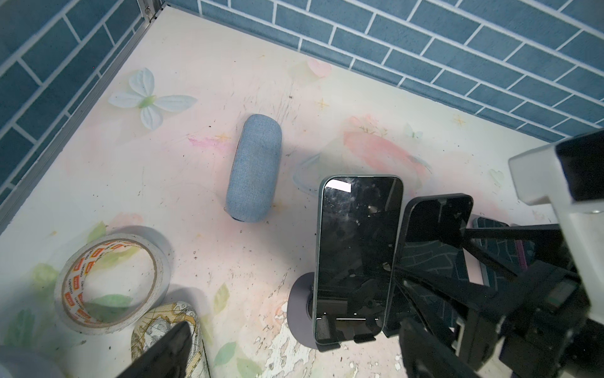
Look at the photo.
Q: What is the position of the dark phone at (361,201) expressed in the camera frame? Axes: x right, y down, z forward. Answer in meters.
A: [0.054, -0.004, 0.168]
Q: Assuming camera axes x right, y down, z forward, what's the position vector of the tape roll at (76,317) with respect to the gripper fingertips, in meters?
A: [-0.207, 0.047, 0.108]
